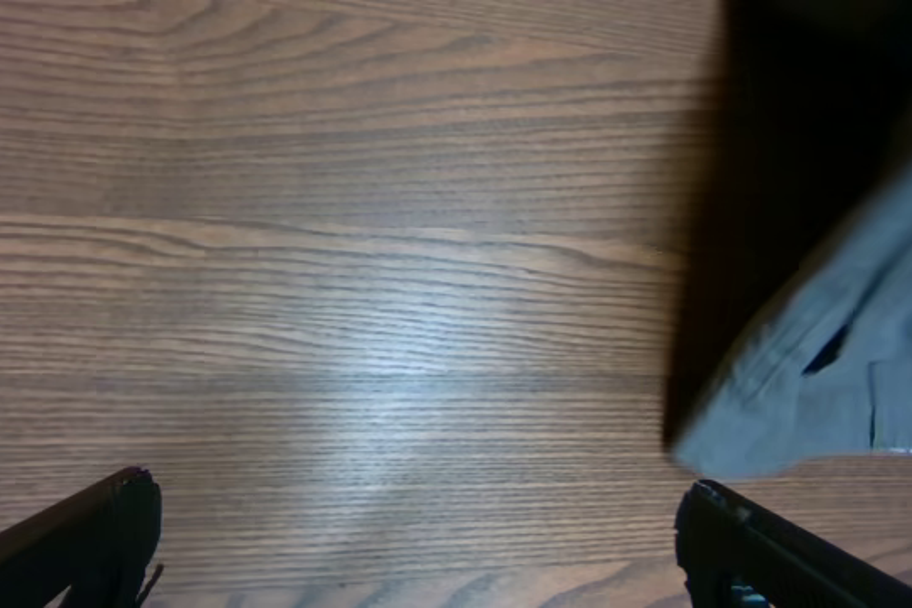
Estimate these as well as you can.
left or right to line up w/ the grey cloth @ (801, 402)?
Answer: Right.
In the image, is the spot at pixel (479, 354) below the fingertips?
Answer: No.
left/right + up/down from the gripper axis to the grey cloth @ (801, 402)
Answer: Right by 0.208 metres / down by 0.107 metres.
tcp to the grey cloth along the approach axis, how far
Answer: 0.174 metres.
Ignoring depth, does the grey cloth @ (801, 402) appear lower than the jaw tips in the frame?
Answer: No.
